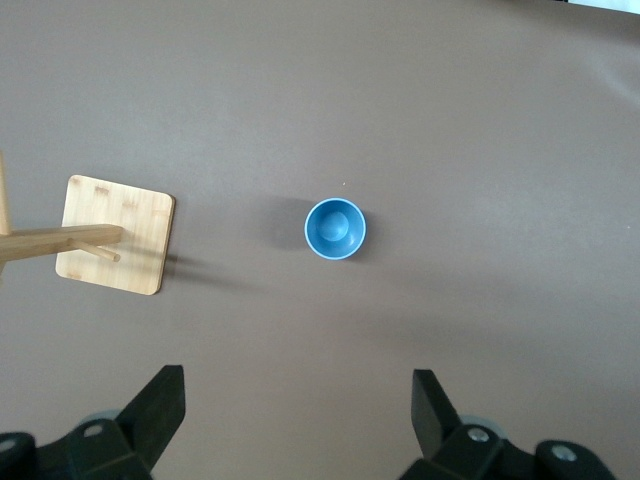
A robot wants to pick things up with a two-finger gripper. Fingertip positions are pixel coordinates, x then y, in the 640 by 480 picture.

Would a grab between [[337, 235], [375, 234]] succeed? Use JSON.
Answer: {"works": true}

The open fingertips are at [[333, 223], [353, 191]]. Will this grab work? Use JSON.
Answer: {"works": true}

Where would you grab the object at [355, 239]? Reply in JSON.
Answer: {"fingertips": [[308, 206], [333, 261]]}

